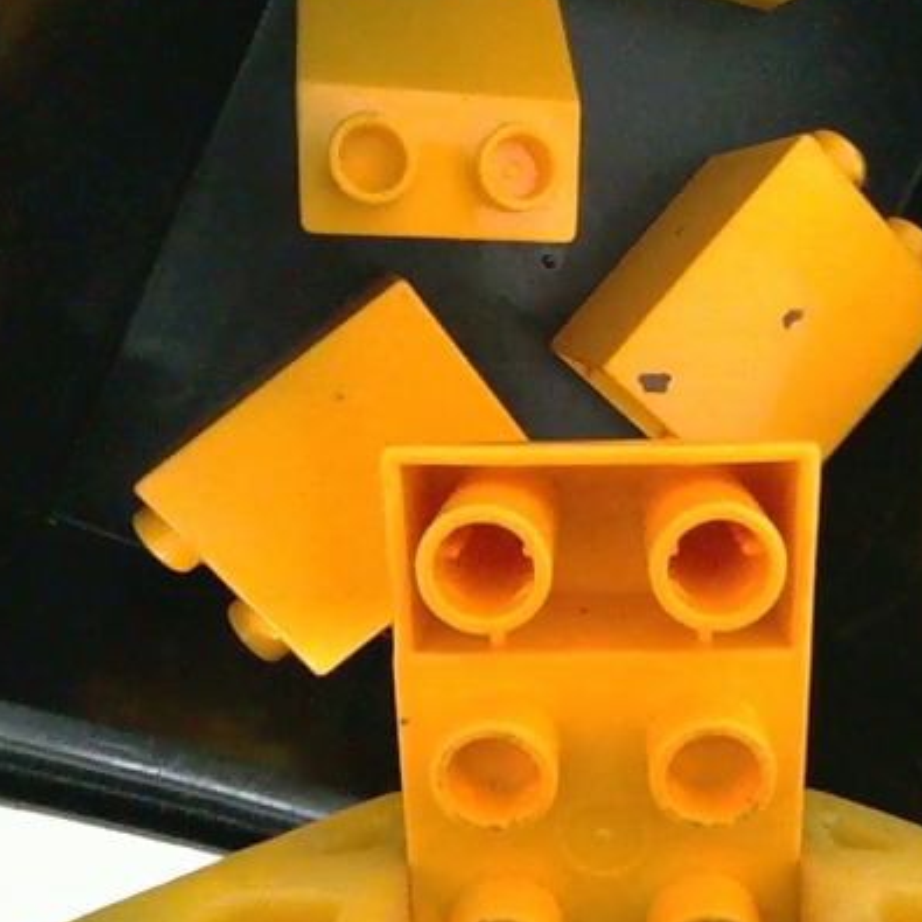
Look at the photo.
In the wrist camera image, what side-to-side and up-down translation aligns the tool tip with the yellow brick at <601, 633>? -> left 0.0 centimeters and up 3.3 centimeters
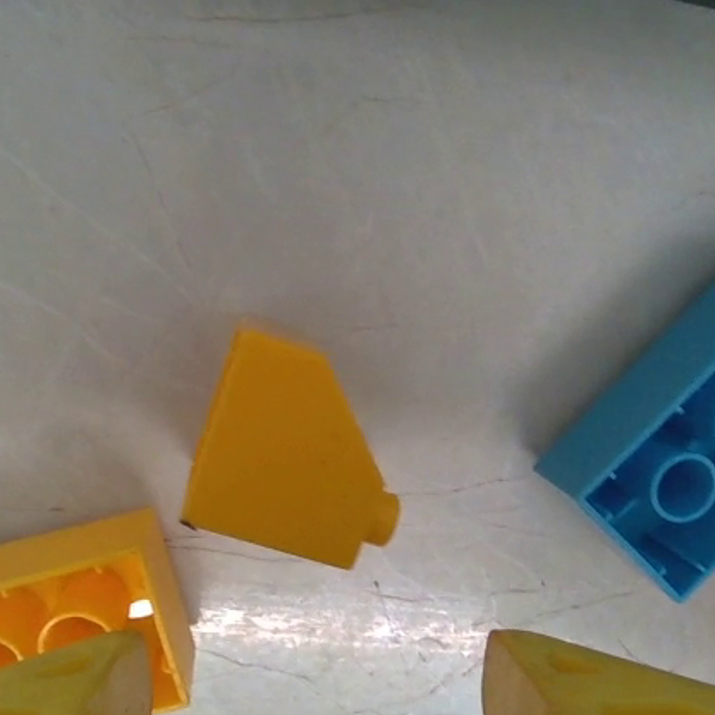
In the wrist camera image, what side-to-side and up-down translation aligns the tool tip with the yellow sloped lego at <287, 449>? -> left 0.4 centimeters and up 2.3 centimeters
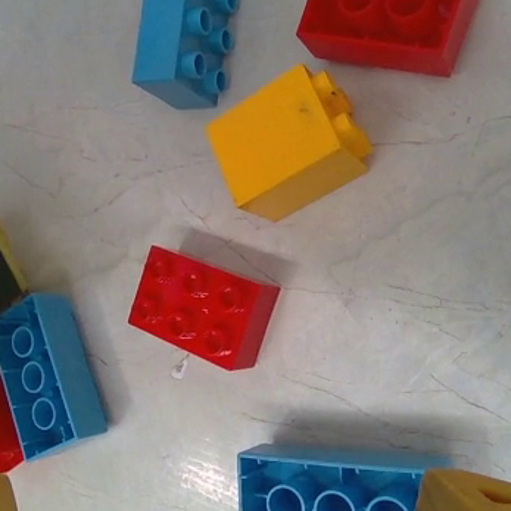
In the wrist camera image, what side-to-side and up-down translation aligns the tool tip with the yellow block at <289, 140>? -> right 2.4 centimeters and up 3.4 centimeters
